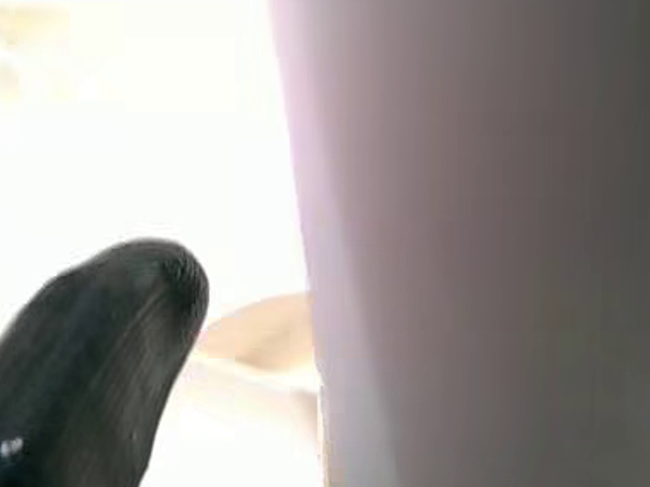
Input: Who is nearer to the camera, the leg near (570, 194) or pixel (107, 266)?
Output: the leg near (570, 194)
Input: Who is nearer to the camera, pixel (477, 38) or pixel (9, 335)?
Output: pixel (477, 38)
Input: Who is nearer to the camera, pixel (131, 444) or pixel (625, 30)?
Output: pixel (625, 30)
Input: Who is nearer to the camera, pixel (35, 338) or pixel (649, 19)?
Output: pixel (649, 19)
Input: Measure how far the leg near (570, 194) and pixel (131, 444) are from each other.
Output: 4.9cm
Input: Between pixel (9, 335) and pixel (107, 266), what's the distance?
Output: 1.4cm
